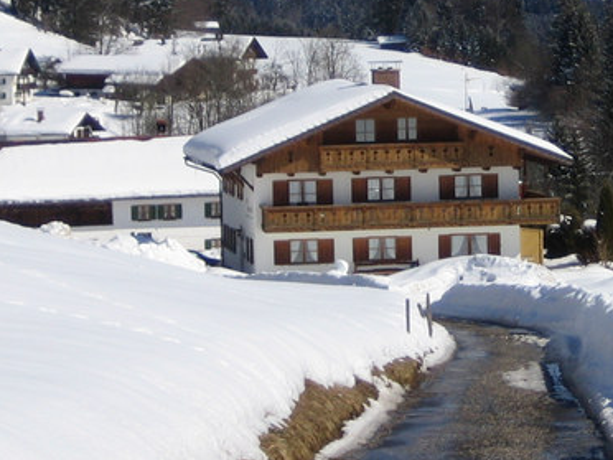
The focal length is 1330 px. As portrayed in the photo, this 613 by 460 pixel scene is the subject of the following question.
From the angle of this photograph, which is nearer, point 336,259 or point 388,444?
point 388,444

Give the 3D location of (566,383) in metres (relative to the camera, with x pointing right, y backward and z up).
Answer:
(5.01, -25.66, -2.96)

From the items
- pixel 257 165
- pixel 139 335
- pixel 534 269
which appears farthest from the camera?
pixel 257 165

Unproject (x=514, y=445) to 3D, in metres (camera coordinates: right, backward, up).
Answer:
(2.91, -18.65, -3.00)

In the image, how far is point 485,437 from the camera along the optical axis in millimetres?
19285

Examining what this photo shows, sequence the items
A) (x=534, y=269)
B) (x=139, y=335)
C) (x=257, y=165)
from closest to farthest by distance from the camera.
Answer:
(x=139, y=335), (x=534, y=269), (x=257, y=165)

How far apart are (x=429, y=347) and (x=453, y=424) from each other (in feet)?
33.3

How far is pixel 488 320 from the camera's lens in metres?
41.8

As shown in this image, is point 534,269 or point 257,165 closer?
point 534,269

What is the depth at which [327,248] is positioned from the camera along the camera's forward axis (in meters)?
59.4

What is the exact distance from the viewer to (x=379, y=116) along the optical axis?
59425 millimetres

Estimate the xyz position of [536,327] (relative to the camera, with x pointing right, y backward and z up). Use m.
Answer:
(6.54, -37.76, -2.77)

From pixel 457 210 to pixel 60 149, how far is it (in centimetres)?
2890

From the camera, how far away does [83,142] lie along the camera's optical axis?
259 feet

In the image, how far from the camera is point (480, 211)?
59.0 m

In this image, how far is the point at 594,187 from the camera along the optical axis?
7659cm

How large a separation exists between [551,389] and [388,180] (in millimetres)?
35549

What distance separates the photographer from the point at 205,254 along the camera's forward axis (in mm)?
70007

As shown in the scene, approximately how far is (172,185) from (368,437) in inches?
2276

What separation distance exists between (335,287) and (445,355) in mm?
10072

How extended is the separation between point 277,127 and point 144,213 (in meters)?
20.4

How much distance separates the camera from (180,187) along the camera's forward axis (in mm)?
76489

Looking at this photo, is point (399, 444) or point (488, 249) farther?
point (488, 249)
